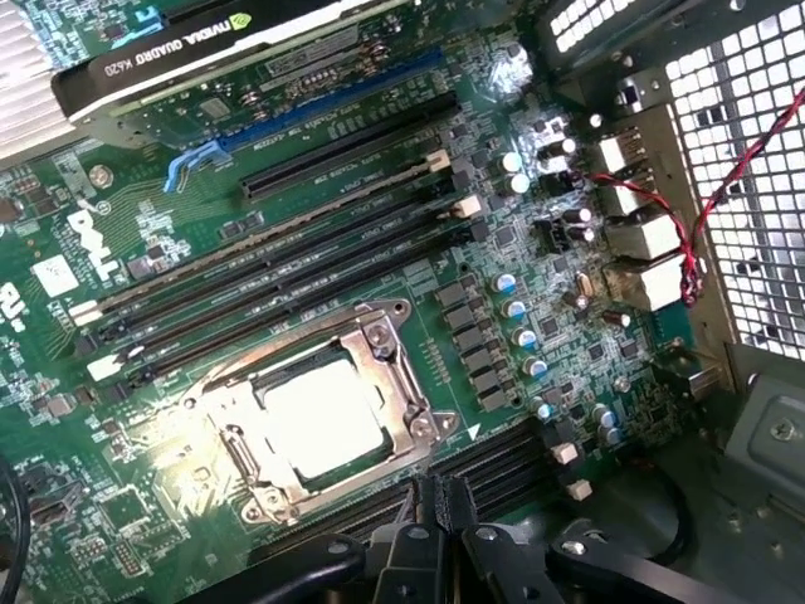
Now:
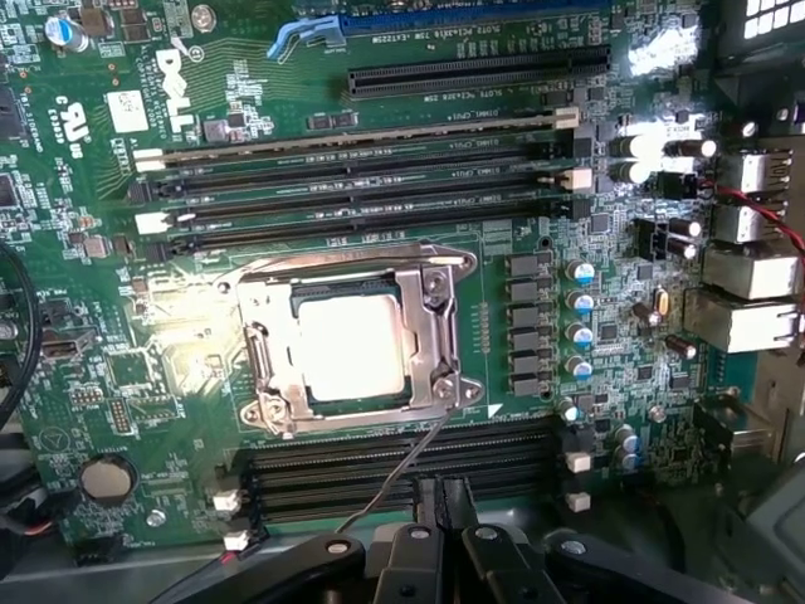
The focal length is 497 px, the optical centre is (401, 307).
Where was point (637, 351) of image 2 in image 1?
[581, 335]
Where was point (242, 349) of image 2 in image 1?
[224, 454]
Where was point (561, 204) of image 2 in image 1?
[462, 232]
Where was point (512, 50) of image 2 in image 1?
[376, 119]
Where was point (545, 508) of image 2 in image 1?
[556, 507]
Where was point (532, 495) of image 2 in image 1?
[538, 498]
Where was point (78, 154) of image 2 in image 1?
[21, 327]
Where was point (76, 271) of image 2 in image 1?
[47, 434]
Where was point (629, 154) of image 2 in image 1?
[506, 170]
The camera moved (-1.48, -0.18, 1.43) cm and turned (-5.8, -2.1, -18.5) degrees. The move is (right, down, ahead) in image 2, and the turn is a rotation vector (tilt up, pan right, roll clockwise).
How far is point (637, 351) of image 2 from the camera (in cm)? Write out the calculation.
Match in image 1: (581, 335)
Lens distortion: small
With the camera's turn undone = (581, 335) rotated by (5.8, 2.1, 18.5) degrees = (590, 345)
Shift in x = 590 − 637 = -47 px
Pixels from centre = 590 − 401 = 189 px
Depth = (focal length × move right − pixels from centre × move ahead) ÷ shift = (497 × (-1.48) − 189 × 1.43) ÷ (-47) = (-735.56 − 270.27) ÷ (-47) = -1005.83 ÷ (-47) = 21.4 cm
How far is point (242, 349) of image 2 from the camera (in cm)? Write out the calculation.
Match in image 1: (224, 454)
Lens distortion: small
With the camera's turn undone = (224, 454) rotated by (5.8, 2.1, 18.5) degrees = (219, 342)
Shift in x = 219 − 242 = -23 px
Pixels from centre = 219 − 401 = -182 px
Depth = (focal length × move right − pixels from centre × move ahead) ÷ shift = (497 × (-1.48) − (-182) × 1.43) ÷ (-23) = (-735.56 − (-260.26)) ÷ (-23) = -475.3 ÷ (-23) = 20.7 cm
